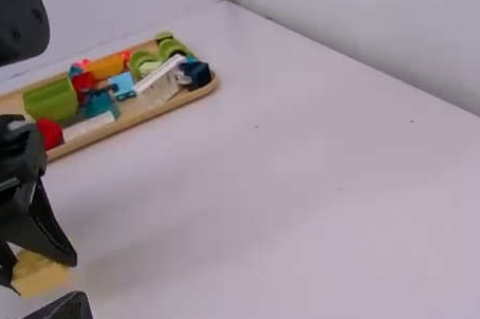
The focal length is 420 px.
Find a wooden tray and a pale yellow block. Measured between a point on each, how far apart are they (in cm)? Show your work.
Wooden tray: pixel (135, 113), depth ≈ 54.8 cm
Pale yellow block: pixel (36, 275), depth ≈ 29.1 cm
Gap across the image ≈ 14.6 cm
Depth gap = 54.8 − 29.1 = 25.7 cm
Distance = √(gap across the image² + depth gap²) = √(14.6² + 25.7²) = 29.6 cm
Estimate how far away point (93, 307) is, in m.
0.320
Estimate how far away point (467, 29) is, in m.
0.419
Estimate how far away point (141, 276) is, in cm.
33.6
